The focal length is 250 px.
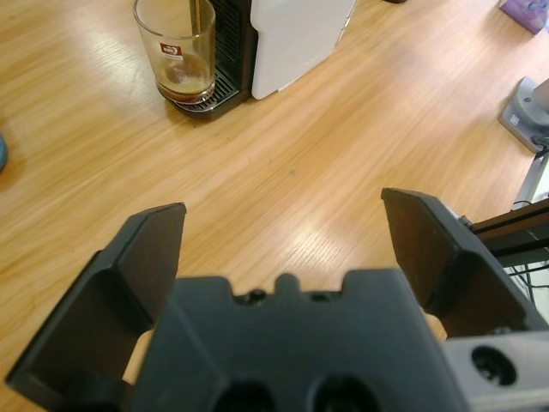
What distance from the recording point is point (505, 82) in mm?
510

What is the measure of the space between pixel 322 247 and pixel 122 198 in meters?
0.23

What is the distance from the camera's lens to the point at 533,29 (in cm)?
61.0

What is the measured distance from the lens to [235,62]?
292mm

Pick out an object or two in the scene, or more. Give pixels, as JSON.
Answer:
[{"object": "glass", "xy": [177, 51]}]

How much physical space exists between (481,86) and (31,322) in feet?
2.47

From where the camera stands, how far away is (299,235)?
1.001 ft

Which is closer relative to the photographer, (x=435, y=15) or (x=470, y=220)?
(x=470, y=220)

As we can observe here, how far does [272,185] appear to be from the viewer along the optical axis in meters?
0.32

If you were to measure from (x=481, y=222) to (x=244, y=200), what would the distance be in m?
0.28

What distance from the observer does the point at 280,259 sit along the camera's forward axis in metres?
0.29

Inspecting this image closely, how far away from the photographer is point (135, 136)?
29.7cm

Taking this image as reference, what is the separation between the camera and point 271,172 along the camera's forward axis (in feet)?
1.06

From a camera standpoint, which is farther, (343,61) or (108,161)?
(343,61)

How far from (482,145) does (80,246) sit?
0.59 meters

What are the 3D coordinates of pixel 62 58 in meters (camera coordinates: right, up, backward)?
(-0.271, 0.203, -0.307)

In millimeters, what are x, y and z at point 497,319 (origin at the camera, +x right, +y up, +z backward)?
(54, -24, -63)

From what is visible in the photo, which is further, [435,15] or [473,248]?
[435,15]
